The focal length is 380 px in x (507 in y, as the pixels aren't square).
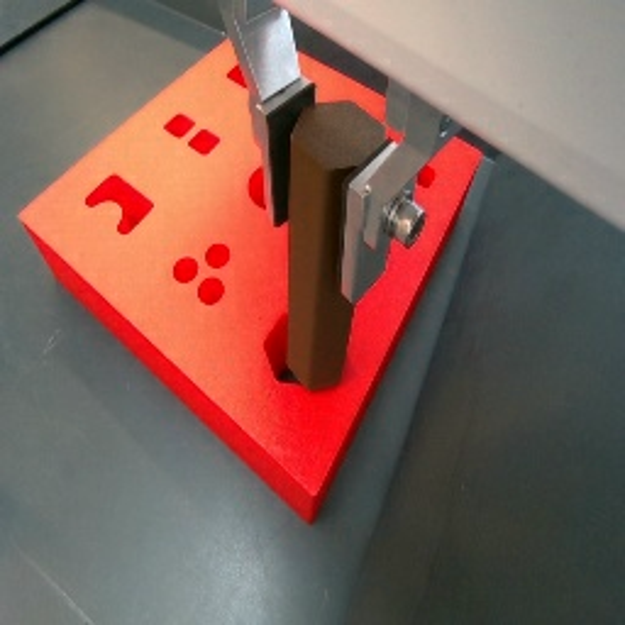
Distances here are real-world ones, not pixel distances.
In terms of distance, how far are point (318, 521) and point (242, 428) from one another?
0.220 ft

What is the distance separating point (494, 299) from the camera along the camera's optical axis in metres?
0.249

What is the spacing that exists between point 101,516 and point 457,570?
18.8 centimetres

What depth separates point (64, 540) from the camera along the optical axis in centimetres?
20.7

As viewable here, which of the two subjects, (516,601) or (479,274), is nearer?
(516,601)

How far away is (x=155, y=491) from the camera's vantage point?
219 millimetres

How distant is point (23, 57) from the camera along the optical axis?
399 millimetres

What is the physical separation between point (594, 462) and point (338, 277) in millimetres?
120

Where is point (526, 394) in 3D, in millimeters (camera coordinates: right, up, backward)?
(113, -32, -194)

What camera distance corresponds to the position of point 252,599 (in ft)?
0.652

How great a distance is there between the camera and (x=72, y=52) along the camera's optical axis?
40.6cm

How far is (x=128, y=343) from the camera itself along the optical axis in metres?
0.249

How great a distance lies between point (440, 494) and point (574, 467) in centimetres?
6.2

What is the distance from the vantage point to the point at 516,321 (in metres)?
0.226

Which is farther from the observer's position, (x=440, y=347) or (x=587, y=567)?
(x=440, y=347)

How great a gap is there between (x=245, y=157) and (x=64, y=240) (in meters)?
0.123

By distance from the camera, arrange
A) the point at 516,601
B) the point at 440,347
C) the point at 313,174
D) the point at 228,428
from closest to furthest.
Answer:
the point at 313,174 → the point at 516,601 → the point at 228,428 → the point at 440,347

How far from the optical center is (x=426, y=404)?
241mm

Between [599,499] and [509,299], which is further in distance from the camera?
[509,299]

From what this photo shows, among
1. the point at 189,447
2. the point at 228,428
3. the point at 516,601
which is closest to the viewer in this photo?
the point at 516,601

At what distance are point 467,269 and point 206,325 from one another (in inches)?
7.75

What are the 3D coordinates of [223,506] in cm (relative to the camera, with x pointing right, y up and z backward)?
(-4.7, -8.4, -21.8)

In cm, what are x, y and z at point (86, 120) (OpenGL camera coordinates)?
(-20.8, 13.7, -35.9)
